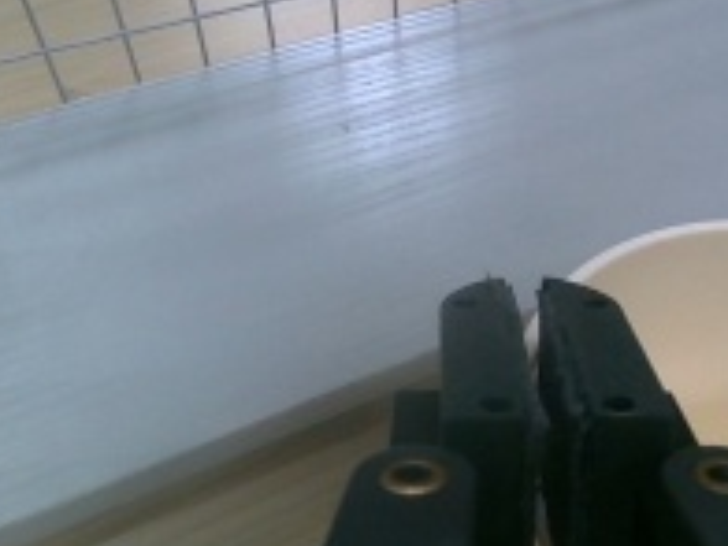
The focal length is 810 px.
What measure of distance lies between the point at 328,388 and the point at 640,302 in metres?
0.081

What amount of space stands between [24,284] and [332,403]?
95 mm

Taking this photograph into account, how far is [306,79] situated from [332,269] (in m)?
0.094

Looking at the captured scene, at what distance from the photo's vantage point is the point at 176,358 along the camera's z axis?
0.698 feet

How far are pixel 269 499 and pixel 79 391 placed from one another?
54 millimetres

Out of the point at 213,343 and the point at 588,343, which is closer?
the point at 588,343

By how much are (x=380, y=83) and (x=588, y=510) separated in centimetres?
23.1

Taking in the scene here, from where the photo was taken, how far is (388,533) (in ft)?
0.214

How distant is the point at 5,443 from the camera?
199 mm

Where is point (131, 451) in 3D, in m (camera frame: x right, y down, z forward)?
(-0.054, 0.042, 0.195)

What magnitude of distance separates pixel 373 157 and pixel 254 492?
0.373ft

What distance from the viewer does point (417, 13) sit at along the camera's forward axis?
321mm

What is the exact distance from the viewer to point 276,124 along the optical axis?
0.910ft

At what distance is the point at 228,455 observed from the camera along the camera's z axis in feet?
0.655

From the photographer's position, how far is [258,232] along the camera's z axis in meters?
0.243

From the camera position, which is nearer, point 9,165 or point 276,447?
point 276,447

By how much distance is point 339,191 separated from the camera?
9.94 inches

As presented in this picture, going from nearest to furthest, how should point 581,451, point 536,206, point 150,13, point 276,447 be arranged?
point 581,451 < point 276,447 < point 536,206 < point 150,13

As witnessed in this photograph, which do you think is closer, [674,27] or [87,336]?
[87,336]

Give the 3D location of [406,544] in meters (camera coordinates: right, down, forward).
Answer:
(0.004, 0.022, 0.064)

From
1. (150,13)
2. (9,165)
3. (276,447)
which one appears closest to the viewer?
(276,447)

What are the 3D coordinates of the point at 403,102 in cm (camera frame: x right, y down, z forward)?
(1.4, -5.9, 28.3)

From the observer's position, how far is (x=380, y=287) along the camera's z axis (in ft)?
0.737
